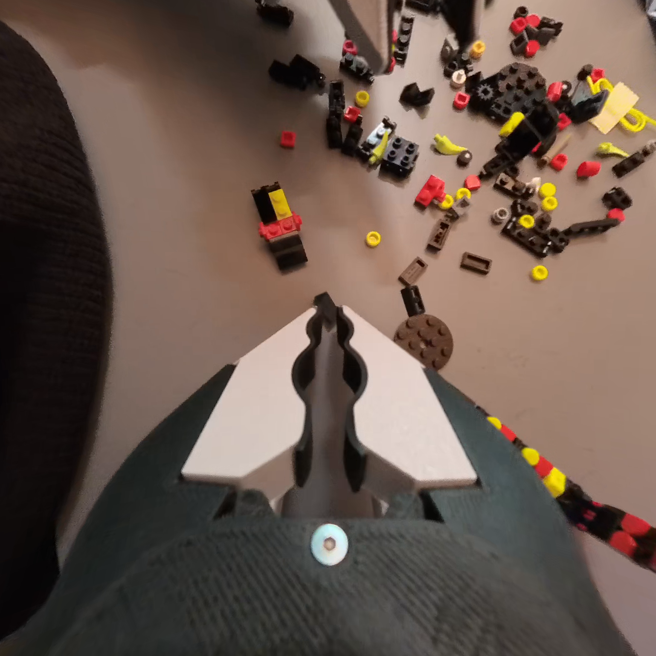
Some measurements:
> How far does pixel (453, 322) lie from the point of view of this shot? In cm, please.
Approx. 16.8 centimetres
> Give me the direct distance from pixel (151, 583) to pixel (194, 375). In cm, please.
Approx. 12.4 centimetres
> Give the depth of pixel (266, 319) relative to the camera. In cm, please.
Approx. 16.5 centimetres
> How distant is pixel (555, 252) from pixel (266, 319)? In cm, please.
Approx. 16.9 centimetres
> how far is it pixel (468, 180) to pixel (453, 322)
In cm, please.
Approx. 8.2 centimetres
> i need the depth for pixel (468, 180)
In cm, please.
Approx. 17.4 centimetres
